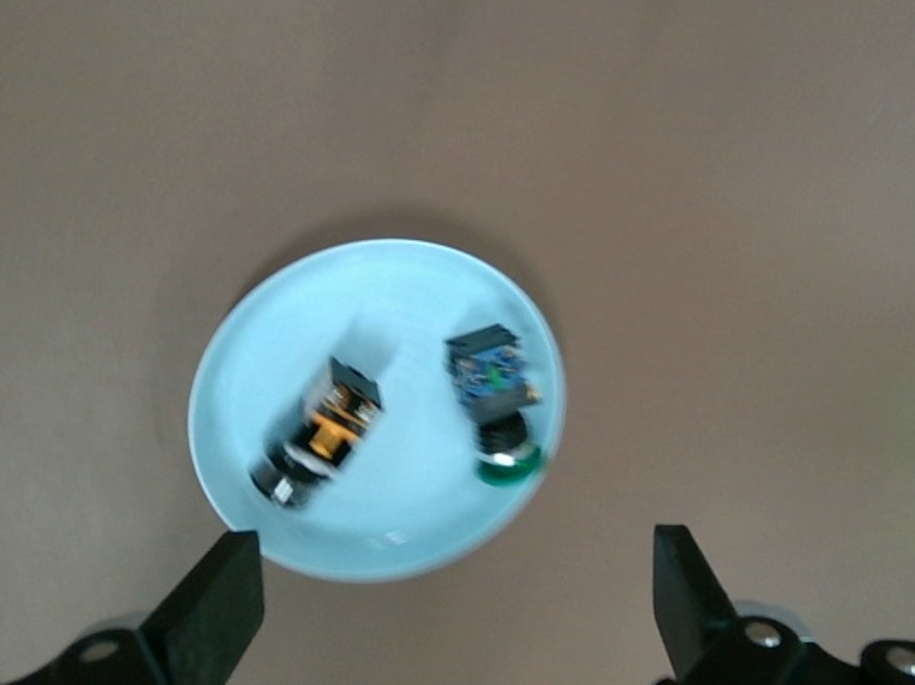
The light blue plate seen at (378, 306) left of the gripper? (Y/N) Y.
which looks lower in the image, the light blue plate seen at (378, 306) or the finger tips The finger tips.
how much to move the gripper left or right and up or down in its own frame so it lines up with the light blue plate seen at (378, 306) 52 mm to the left / 39 mm up.
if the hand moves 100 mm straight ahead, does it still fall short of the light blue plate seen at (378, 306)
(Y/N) Y.
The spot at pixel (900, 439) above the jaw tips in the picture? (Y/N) Y.
